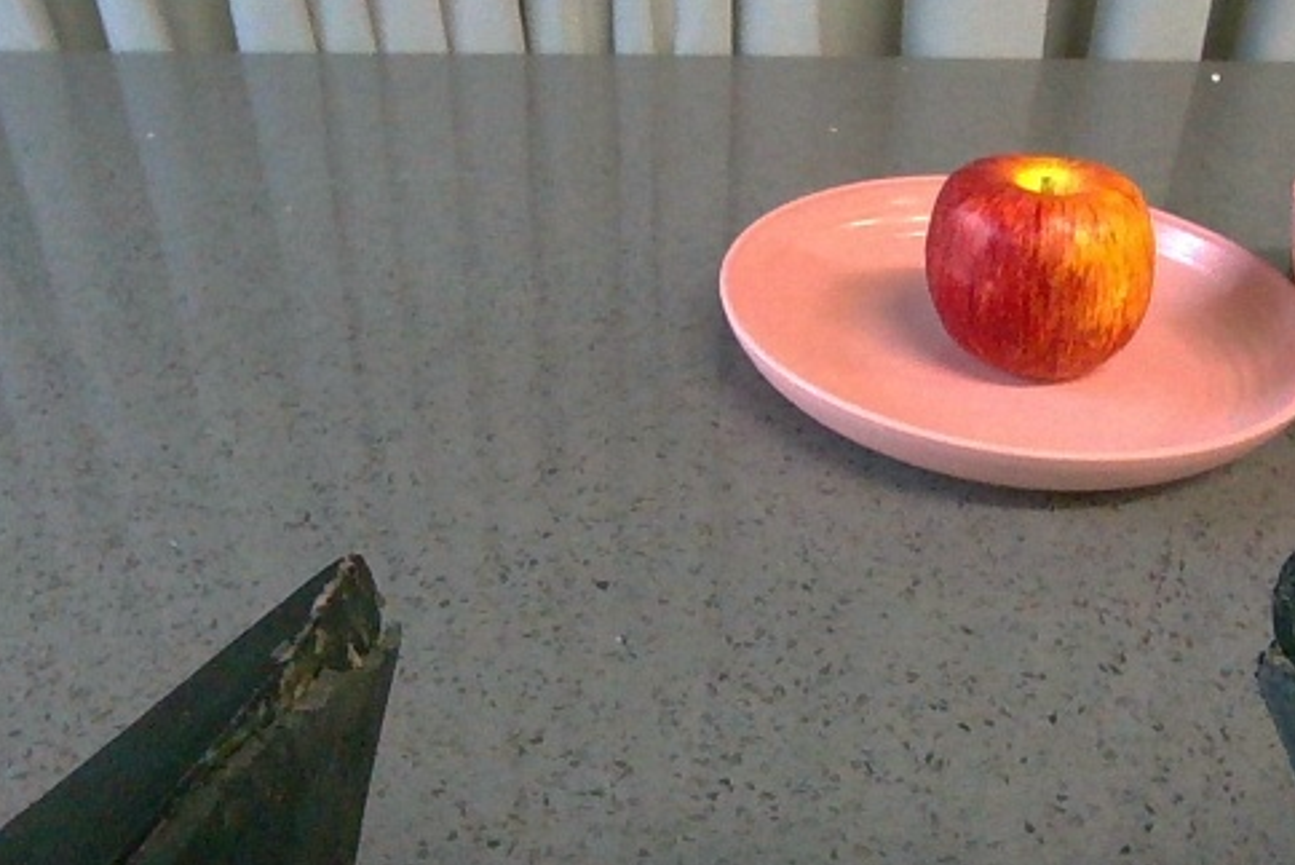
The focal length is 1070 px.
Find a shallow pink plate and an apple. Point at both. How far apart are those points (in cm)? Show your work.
Shallow pink plate: at (822, 282), depth ~ 39.7 cm
Apple: at (1042, 247), depth ~ 31.0 cm
Offset in the image plane ~ 5.5 cm
Depth offset = 39.7 - 31.0 = 8.7 cm
Straight-line distance = sqrt(offset in the image plane**2 + depth offset**2) = sqrt(5.5**2 + 8.7**2) = 10.3 cm
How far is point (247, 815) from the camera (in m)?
0.075
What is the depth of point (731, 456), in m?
0.317
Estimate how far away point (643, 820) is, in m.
0.211
